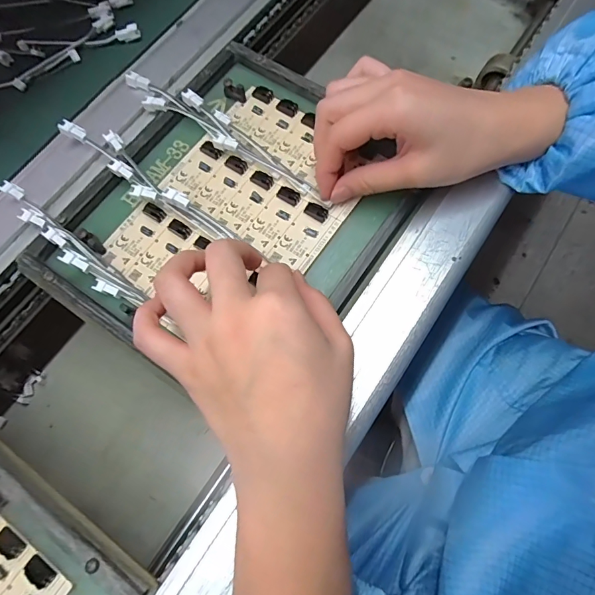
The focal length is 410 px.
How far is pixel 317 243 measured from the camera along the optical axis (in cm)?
29.0

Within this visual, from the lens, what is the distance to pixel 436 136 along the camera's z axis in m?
0.241

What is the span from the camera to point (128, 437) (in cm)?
36.3

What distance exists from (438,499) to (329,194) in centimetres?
26.8

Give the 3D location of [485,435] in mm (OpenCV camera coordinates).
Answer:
(182, 134, 392)

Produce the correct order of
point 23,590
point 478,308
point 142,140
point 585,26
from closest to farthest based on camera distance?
point 23,590
point 585,26
point 142,140
point 478,308

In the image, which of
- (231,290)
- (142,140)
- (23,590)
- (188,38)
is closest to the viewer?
(231,290)

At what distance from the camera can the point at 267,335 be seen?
0.191 meters

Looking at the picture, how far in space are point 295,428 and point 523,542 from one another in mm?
186

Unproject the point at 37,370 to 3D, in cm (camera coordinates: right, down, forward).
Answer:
(-23.0, 6.5, 37.1)

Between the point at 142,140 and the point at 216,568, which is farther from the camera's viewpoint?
the point at 142,140

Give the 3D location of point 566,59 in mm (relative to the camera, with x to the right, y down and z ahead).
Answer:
(167, -148, 255)

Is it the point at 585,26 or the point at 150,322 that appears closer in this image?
the point at 150,322

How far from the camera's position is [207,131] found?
321 mm

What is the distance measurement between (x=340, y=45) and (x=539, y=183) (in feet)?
1.078

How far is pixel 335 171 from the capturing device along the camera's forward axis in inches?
10.79

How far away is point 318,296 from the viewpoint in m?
0.237

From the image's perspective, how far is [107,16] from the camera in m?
0.359

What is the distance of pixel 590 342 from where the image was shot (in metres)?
0.949

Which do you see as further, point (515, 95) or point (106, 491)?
point (106, 491)

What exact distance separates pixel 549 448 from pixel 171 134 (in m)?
0.341

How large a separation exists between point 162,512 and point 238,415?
0.648 feet

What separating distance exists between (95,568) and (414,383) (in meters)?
0.326
